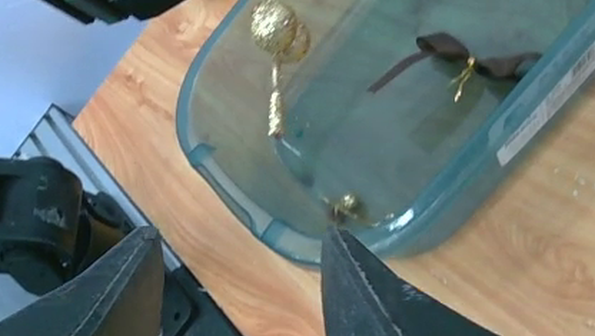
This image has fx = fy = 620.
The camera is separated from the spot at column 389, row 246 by 31.4 centimetres.
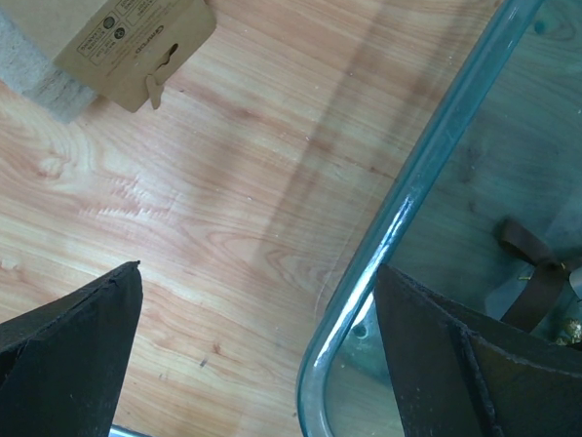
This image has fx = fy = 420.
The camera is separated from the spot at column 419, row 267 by 30.9 centimetres.
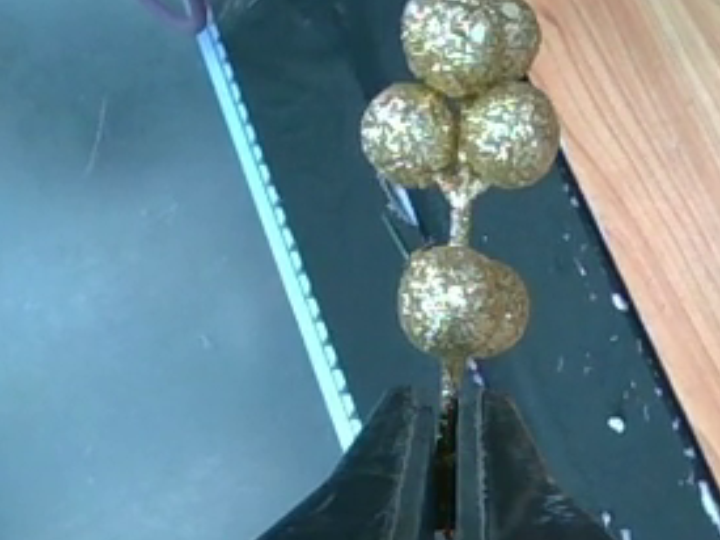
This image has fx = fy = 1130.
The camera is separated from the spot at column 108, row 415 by 52.2 centimetres.
